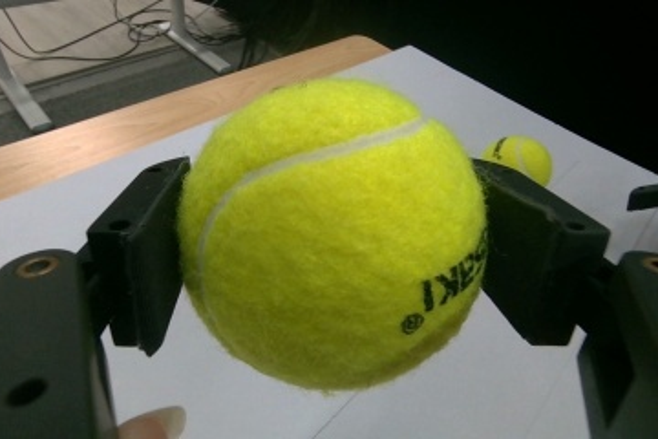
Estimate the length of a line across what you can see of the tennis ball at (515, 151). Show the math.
Physical size ~ 5.4 cm
Opposite edges: (495, 143), (550, 167)
Size in pixels = sqrt((550 - 495)**2 + (167 - 143)**2) = 60 px
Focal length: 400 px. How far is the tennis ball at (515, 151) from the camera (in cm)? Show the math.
Distance from the camera = focal length * physical size / size in pixels = 400 * 5.4 / 60 = 36.0 cm
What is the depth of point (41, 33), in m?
1.86
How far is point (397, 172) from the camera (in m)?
0.07
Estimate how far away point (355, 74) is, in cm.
55.7
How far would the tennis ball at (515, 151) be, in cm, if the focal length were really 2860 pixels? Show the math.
Distance from the camera = focal length * physical size / size in pixels = 2860 * 5.4 / 60 = 257.4 cm
